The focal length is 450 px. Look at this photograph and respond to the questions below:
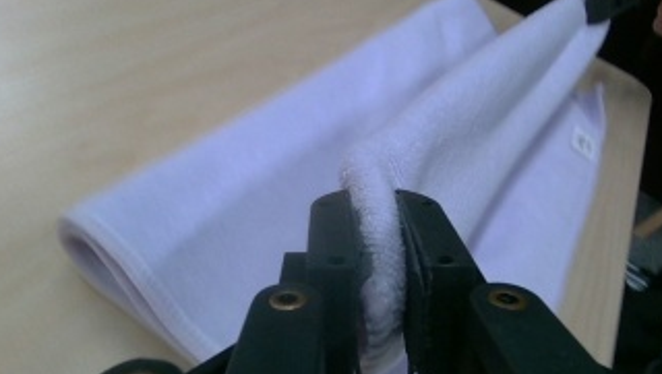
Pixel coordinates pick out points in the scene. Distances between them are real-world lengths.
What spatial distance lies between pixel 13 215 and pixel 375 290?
0.16 m

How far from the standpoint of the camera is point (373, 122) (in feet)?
0.90

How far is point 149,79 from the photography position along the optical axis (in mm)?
256

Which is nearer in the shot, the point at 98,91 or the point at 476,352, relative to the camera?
the point at 476,352

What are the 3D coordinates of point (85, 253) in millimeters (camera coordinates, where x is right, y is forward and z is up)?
(-92, 167, -25)

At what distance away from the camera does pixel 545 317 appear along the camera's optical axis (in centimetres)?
6.5

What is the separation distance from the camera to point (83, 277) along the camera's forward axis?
6.72 inches

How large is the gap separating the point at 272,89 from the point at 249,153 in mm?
72

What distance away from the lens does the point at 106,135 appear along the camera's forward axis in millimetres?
220

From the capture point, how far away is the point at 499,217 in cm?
25.4

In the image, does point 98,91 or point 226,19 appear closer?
point 98,91

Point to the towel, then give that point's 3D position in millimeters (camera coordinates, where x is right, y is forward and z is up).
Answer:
(305, 147), at (-14, 242, 21)

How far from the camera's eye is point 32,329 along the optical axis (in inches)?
6.06

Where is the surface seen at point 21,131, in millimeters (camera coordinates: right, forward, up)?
(-144, 208, 26)

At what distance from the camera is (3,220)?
0.18 m

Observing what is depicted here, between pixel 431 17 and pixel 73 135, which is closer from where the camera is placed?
pixel 73 135

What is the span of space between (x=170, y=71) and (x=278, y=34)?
0.09 metres

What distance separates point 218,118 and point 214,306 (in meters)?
0.12
